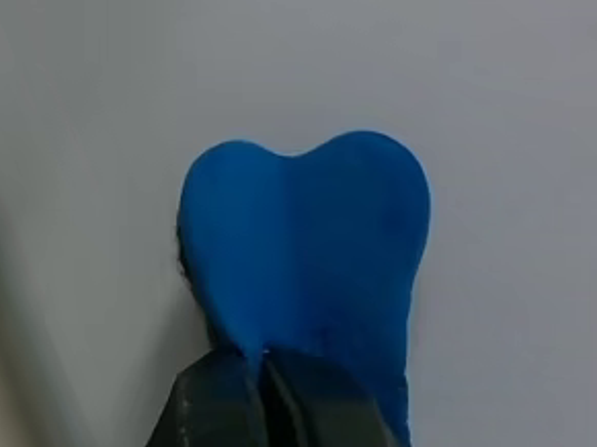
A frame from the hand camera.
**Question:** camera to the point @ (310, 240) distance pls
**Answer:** Its depth is about 11.2 centimeters.

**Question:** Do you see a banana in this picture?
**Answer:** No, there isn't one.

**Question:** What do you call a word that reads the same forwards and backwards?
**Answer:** It is called a palindrome.

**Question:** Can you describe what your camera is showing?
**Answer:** A blue object with a two-lobed, rounded top edge sits at dark gripper fingers in front of a plain greyish surface.

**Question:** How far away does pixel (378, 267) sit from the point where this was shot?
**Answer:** Roughly 11.1 centimeters.

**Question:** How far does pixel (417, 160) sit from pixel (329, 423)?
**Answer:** Roughly 5.6 centimeters in a straight line.

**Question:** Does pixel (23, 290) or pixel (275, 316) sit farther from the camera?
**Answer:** Pixel (23, 290) sits farther back.

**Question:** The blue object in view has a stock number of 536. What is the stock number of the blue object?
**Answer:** 536

